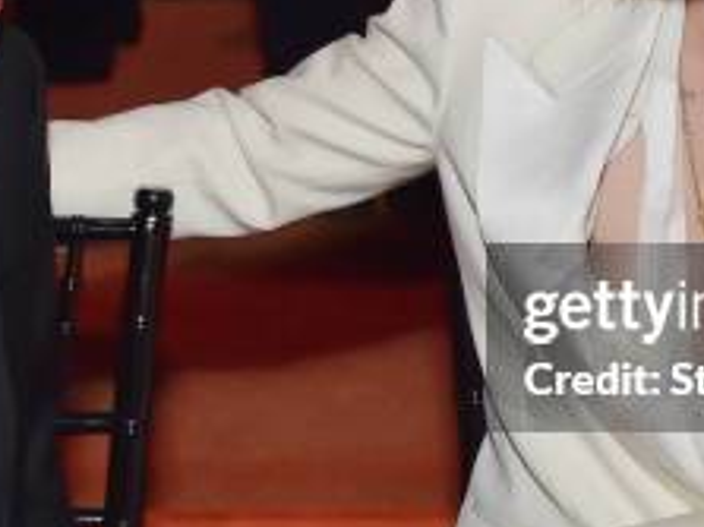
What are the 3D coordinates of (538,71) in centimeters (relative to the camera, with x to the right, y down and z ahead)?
(17, -17, 286)

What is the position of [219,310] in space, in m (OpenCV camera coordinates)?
(-0.20, 0.07, 4.74)

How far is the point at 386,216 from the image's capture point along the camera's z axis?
5.01m

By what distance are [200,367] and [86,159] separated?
174 centimetres

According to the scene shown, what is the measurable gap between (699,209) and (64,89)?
9.46 feet

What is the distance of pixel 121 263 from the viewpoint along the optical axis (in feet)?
16.0

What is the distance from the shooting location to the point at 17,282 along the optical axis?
107 inches

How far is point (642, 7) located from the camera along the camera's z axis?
2895 mm

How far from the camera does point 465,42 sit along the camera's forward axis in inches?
113

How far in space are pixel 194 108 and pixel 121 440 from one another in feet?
1.24

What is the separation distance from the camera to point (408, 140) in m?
2.92

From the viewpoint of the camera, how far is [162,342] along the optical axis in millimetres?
4592

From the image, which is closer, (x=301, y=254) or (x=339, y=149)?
(x=339, y=149)

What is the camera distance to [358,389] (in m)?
4.47

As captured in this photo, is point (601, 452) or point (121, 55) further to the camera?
point (121, 55)

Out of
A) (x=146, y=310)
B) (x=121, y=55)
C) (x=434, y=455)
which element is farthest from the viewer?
(x=121, y=55)

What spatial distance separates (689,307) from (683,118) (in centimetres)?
19

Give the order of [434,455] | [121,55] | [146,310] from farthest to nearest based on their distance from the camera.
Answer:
[121,55] > [434,455] > [146,310]

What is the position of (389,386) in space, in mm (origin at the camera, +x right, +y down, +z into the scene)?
(53, 173, 4482)

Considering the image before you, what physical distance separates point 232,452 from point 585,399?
1.52 metres

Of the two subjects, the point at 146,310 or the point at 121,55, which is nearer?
the point at 146,310

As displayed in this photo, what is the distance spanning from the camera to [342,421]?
4.37m

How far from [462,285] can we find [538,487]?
0.20 m
